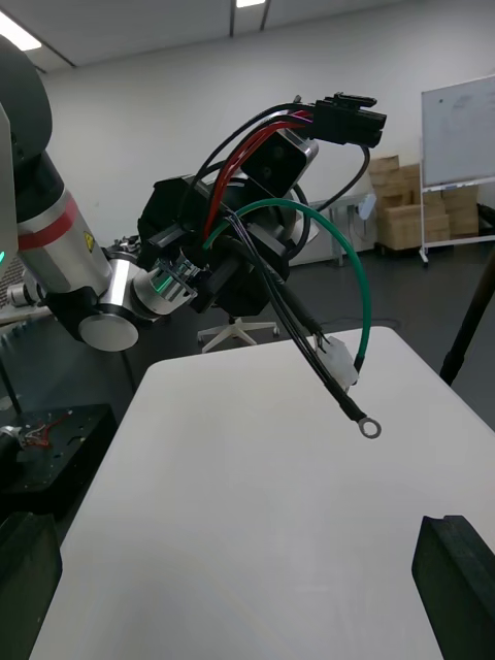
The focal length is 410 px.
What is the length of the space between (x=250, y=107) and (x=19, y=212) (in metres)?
4.939

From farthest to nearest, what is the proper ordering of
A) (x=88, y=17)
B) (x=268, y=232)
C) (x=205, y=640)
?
(x=88, y=17), (x=205, y=640), (x=268, y=232)

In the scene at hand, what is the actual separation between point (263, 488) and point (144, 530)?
19.5 cm

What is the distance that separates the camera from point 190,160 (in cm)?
479.8

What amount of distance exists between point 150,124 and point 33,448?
4043 millimetres

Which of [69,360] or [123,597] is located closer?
[123,597]

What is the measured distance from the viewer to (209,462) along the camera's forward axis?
0.748m

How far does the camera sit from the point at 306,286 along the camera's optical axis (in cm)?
439.0

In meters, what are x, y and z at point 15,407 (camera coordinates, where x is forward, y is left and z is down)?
(2.564, 1.438, 0.490)

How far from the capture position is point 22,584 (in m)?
0.080

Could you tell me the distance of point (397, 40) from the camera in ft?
14.382

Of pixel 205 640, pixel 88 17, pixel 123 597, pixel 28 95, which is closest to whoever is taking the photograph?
pixel 28 95

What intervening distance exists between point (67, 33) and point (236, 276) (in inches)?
190.39

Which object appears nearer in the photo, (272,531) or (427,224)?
(272,531)

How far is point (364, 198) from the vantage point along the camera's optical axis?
4898mm

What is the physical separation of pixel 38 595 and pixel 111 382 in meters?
3.026

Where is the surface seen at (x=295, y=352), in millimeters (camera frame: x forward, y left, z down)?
(1149, -152, 60)

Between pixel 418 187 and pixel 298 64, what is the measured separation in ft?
6.328

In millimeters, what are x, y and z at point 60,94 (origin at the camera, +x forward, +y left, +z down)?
(4633, 2096, -2738)

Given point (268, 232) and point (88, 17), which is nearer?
point (268, 232)

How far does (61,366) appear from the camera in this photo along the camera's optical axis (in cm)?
344.5

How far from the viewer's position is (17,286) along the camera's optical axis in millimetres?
2542

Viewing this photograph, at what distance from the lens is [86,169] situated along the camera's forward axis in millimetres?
4851
